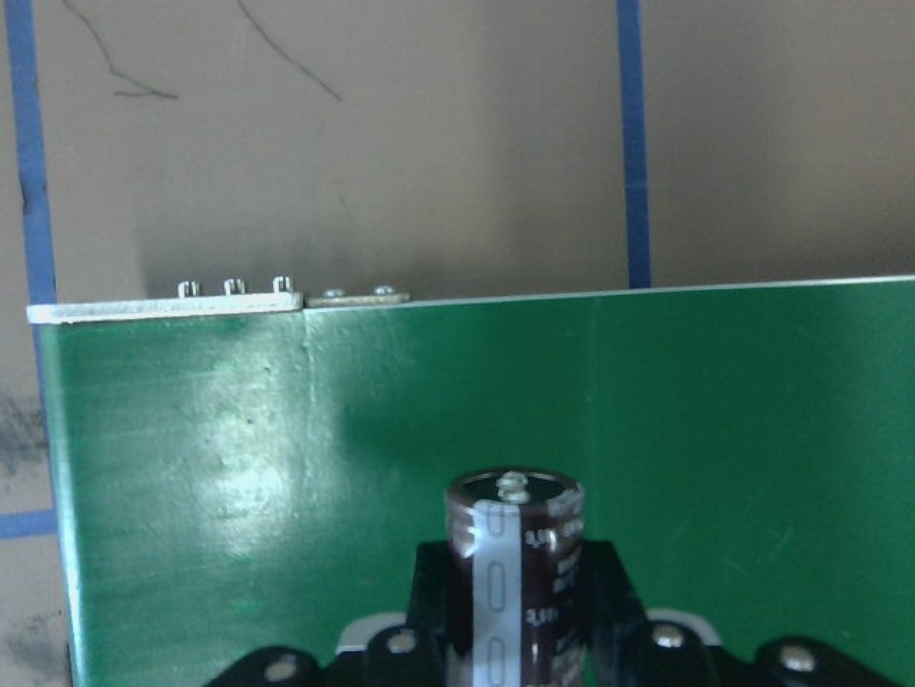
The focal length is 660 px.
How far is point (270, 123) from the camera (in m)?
0.266
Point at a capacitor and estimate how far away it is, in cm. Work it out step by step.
Location: (512, 515)
Edge pixels: (451, 577), (576, 577)
Apparent span = 576 - 451 = 125 px
Physical span ≈ 2.6 cm
Distance from the camera = focal length · physical span / apparent span = 660 · 2.6 / 125 = 13.7 cm
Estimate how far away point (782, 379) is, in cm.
21.8
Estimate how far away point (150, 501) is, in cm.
20.1
